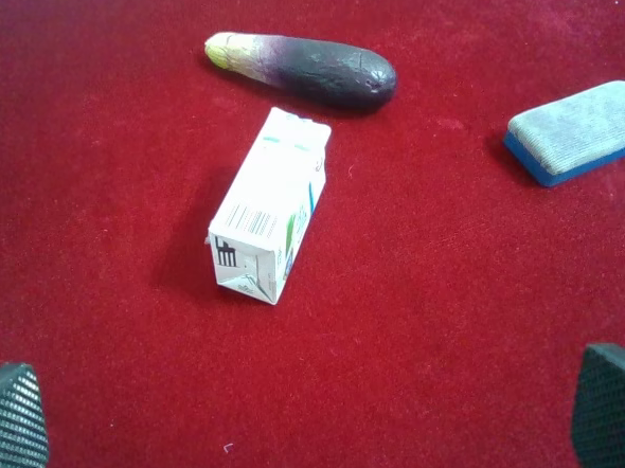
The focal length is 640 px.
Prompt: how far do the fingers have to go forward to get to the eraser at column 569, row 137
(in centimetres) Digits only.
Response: 35.6

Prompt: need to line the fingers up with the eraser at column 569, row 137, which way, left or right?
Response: right

